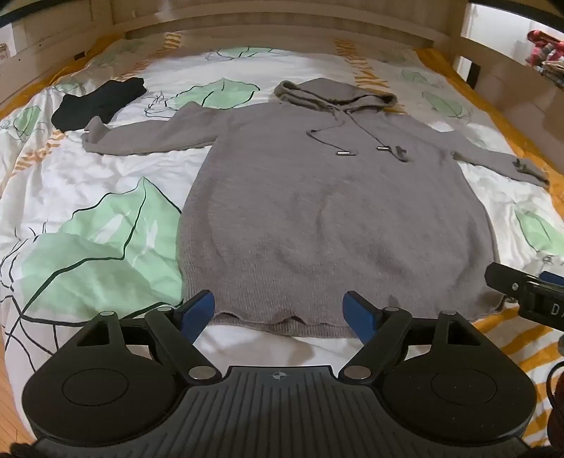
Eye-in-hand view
So how far away from us is the spot at (x=335, y=89) in this picture?

It's 57.5 cm away.

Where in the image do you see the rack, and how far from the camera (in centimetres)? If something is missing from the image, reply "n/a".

n/a

The bed at (x=105, y=183) is less than 10 cm from camera, true? If something is missing from the image, reply "n/a".

no

Looking at this photo, what's the depth of the spot at (x=426, y=144)?

Depth: 43.2 cm.

